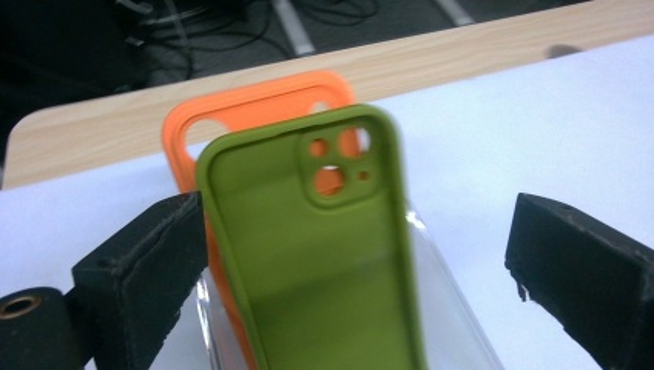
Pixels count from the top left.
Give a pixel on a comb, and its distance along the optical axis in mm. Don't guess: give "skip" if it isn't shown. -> skip
Distance of point (171,82) from the lens? (Unit: mm) -> 1294 mm
Give a pixel on a green phone case, and its distance along the optical axis in mm. Don't guess: give "skip" if it isn't shown. -> (309,270), 142 mm
